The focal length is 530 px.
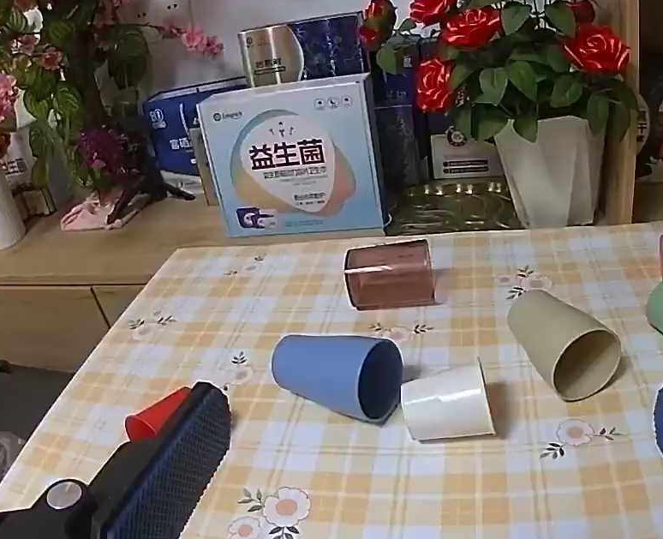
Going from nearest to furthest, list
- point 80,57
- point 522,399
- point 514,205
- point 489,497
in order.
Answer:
point 489,497 < point 522,399 < point 514,205 < point 80,57

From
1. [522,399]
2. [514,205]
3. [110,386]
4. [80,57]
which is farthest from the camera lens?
[80,57]

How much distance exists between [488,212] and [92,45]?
85.6cm

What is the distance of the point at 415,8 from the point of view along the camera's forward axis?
58.5cm

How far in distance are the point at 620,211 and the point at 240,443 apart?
560 mm

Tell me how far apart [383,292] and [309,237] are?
1.009 ft

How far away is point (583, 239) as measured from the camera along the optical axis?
0.638m

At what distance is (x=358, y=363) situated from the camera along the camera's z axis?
0.415m

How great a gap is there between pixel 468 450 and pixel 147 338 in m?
0.411

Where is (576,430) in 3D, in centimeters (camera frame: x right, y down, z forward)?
(19.5, 13.6, 38.4)

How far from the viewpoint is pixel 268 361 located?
0.551m

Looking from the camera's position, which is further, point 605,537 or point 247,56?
point 247,56

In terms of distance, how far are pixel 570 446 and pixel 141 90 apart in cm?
112.5

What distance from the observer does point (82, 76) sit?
969 mm

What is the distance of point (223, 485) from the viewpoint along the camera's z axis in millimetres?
413

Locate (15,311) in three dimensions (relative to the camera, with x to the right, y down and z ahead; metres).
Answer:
(-0.702, 0.101, 1.008)

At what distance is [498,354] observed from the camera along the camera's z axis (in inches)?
19.25

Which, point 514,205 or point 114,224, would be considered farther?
point 114,224

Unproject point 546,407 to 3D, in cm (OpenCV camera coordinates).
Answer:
(18.0, 12.2, 41.5)

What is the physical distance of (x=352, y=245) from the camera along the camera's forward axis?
0.741 m

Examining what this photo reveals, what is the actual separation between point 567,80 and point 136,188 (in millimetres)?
903

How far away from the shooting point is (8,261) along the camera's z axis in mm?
1037

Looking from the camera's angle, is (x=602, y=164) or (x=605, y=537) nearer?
(x=605, y=537)
